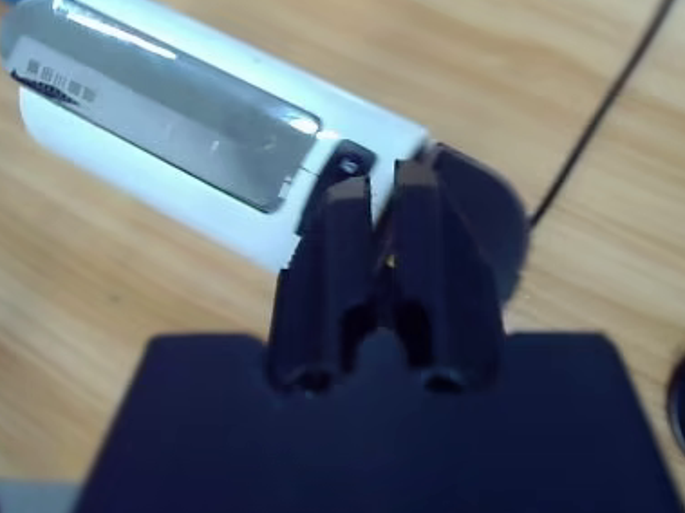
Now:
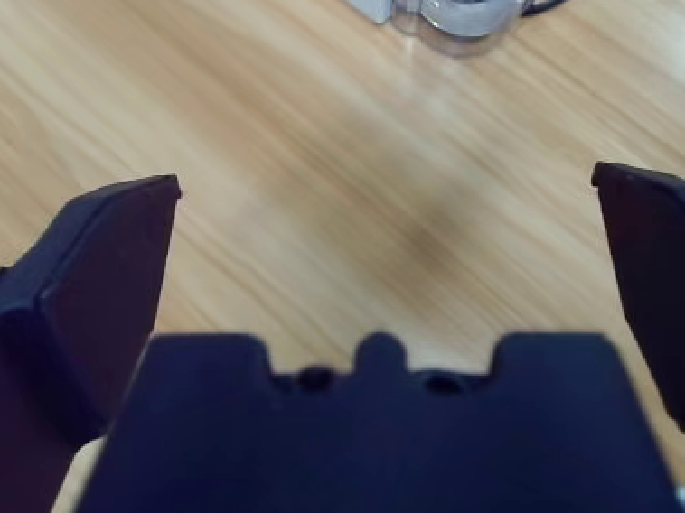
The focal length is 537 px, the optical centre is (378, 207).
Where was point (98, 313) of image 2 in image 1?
on the gripper
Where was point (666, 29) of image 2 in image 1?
[600, 258]
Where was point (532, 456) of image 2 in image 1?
on the gripper
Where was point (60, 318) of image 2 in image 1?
on the gripper
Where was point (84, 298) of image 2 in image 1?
on the gripper
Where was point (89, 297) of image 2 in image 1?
on the gripper
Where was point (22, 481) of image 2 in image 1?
on the gripper
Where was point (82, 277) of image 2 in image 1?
on the gripper
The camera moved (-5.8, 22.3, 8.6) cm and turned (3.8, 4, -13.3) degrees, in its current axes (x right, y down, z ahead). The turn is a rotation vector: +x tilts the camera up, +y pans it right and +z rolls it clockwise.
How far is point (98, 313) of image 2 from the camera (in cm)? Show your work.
In image 1: it moves with the camera, so can't triangulate
Depth ≈ 8.9 cm
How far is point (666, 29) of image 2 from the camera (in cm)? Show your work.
In image 1: (600, 258)
Lens distortion: small
Without the rotation = (600, 258) rotated by (-3.8, -4, 13.3) degrees = (538, 337)
Parallax in y = 337 - 29 = 308 px
Pixels from centre = 337 - 207 = 130 px
Depth = (focal length · move down - pixels from centre · move ahead) / parallax = (537 · 22.3 - 130 · 8.6) / 308 = (11975.1 - 1118) / 308 = 10857.1 / 308 = 35.3 cm
